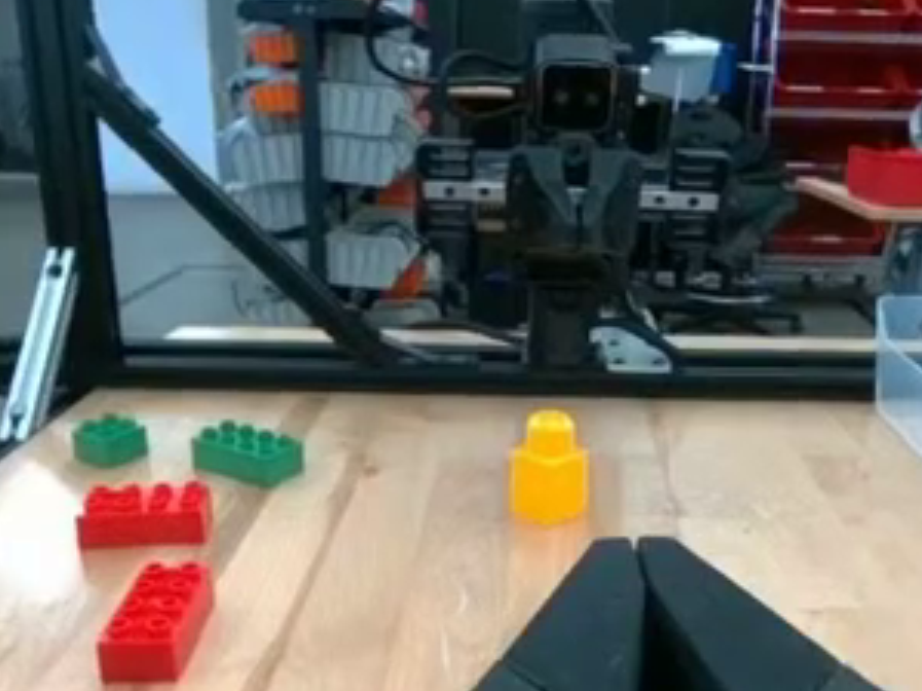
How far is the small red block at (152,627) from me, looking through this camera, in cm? Roughly 40.8 cm from the viewpoint.
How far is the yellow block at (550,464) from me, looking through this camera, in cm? Roughly 54.3 cm from the viewpoint.
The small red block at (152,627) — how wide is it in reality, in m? 0.034 m wide.
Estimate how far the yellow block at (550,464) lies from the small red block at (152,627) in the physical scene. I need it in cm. I get 22.2 cm.
